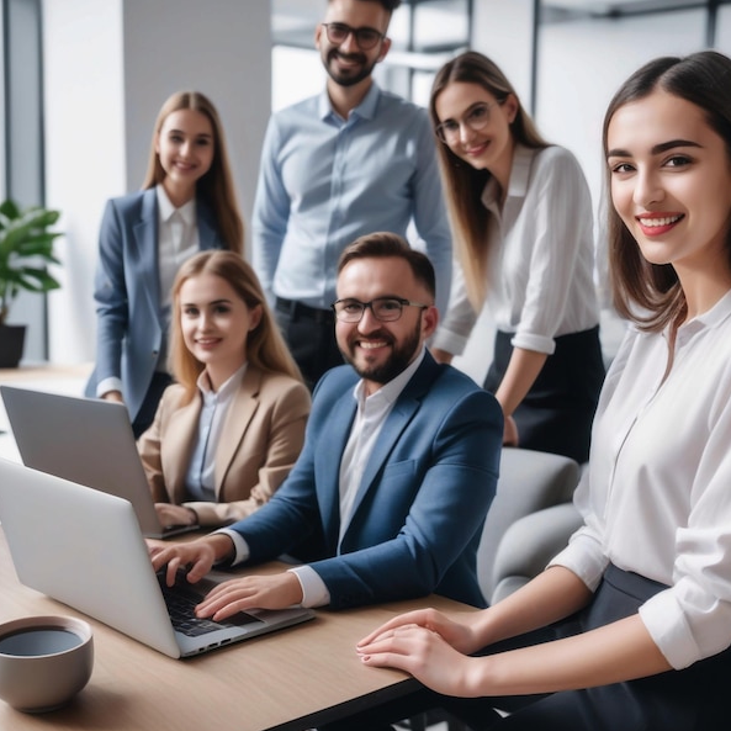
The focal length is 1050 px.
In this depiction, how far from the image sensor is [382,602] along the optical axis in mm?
1501

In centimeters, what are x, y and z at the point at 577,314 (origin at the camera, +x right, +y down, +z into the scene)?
(51, -12, 253)

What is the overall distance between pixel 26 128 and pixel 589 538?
13.6 feet

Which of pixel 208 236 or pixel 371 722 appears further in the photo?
pixel 208 236

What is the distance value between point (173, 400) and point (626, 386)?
1.20 m

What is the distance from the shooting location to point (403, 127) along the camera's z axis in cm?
291

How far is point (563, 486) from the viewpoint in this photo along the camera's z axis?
7.53 feet

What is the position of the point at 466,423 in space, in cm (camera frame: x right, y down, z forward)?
(16, 9, 168)

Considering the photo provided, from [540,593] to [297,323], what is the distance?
66.6 inches

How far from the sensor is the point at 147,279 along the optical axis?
295 cm

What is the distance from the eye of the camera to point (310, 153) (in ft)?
9.81

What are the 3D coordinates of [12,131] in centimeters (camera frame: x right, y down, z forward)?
(-165, -110, 489)

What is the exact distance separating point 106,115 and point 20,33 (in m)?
0.81

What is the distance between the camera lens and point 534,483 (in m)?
2.28

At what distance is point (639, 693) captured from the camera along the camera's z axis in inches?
50.7

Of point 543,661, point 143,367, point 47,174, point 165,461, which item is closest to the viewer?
point 543,661

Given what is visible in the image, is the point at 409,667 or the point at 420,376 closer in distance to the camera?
the point at 409,667

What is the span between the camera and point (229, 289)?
7.61 ft

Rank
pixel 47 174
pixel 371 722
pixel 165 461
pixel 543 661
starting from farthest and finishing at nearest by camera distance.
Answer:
1. pixel 47 174
2. pixel 165 461
3. pixel 371 722
4. pixel 543 661

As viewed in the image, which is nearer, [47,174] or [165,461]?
[165,461]

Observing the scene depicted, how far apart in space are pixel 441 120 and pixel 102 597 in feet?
4.81

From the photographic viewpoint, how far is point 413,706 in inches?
60.9

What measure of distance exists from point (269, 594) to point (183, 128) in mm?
1824
